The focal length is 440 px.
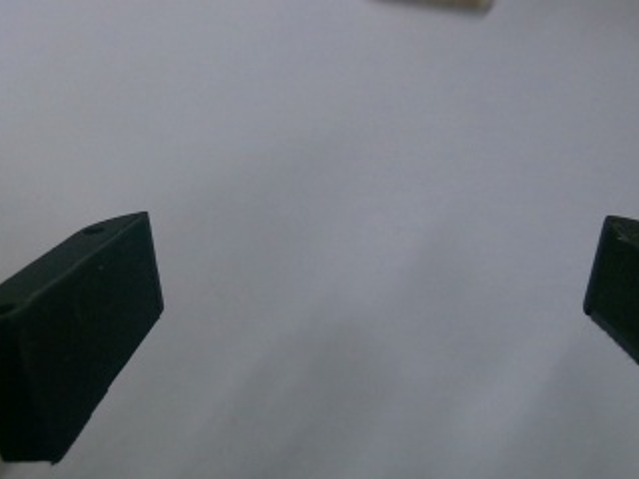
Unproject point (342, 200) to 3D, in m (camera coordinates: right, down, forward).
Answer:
(0.010, -0.016, 0.178)

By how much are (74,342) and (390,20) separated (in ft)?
0.763

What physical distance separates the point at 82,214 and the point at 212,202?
2.03 inches

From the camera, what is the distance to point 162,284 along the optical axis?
0.530 feet

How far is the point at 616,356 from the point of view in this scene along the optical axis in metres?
0.140

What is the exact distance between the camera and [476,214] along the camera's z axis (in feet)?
0.566

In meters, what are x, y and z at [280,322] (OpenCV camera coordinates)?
(-0.013, 0.029, 0.152)

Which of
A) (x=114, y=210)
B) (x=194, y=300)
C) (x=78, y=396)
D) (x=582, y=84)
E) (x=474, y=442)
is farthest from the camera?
(x=582, y=84)

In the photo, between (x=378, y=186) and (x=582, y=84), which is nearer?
(x=378, y=186)

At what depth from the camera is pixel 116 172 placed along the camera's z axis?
18.9cm

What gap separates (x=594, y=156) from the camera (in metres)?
0.184

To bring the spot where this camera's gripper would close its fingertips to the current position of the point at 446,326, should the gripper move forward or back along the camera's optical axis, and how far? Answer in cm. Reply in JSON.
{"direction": "forward", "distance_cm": 3.8}

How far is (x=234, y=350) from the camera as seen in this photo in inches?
5.82

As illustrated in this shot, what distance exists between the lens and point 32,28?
24.4cm

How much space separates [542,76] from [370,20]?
9.7 cm

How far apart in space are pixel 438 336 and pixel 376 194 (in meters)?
0.063

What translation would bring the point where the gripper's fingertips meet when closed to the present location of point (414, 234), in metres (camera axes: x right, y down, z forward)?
(0.021, -0.004, 0.058)

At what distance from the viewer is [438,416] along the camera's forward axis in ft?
0.439

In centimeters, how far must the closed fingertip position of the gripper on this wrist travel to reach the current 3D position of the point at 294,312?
5.5

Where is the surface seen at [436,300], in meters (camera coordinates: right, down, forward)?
(0.042, 0.022, 0.154)

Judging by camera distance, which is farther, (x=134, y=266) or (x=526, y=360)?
(x=526, y=360)

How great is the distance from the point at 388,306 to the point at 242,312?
52mm

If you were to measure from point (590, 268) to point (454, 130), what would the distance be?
0.082 m

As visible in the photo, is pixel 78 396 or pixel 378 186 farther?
pixel 378 186

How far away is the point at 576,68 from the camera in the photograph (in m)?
0.212

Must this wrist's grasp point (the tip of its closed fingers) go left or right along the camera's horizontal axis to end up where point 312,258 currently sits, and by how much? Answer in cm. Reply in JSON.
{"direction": "left", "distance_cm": 1.9}

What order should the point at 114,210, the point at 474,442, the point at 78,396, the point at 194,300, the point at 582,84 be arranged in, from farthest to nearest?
the point at 582,84, the point at 114,210, the point at 194,300, the point at 474,442, the point at 78,396
